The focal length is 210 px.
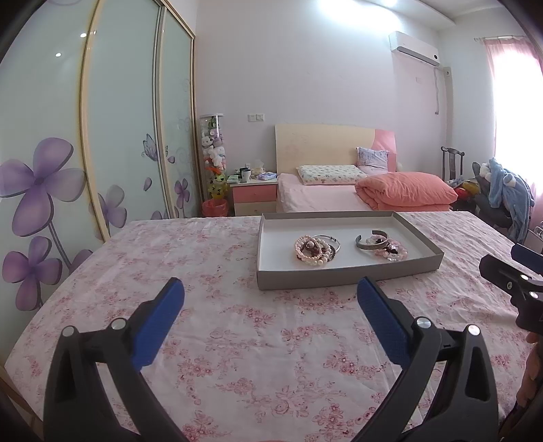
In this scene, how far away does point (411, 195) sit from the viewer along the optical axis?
1135 mm

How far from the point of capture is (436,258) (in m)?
0.273

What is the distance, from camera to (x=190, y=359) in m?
0.180

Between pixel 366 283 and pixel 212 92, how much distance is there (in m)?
2.450

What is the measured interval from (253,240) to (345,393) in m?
0.329

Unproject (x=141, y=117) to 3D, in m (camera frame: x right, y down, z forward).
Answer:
(-0.857, -0.683, 1.069)

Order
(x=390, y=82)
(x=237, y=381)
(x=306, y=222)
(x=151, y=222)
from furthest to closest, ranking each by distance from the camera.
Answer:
(x=390, y=82) > (x=151, y=222) > (x=306, y=222) > (x=237, y=381)

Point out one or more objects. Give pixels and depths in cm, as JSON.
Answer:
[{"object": "tray", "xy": [347, 275], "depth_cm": 27.8}, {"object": "flowered cloth", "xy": [237, 340], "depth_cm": 21.0}]

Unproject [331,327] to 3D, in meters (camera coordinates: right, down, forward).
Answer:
(0.072, 0.127, 0.222)

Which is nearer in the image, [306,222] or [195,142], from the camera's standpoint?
[306,222]

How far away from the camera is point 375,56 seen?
5.797 ft

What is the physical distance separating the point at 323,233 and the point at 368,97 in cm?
240.3

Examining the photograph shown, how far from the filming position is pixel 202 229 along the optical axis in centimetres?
47.9

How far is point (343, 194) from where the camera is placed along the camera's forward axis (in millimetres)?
1627

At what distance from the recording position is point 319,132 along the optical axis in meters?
2.118

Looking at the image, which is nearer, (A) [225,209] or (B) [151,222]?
(B) [151,222]

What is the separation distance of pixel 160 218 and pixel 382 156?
2.337 metres

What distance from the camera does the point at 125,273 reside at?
311 mm
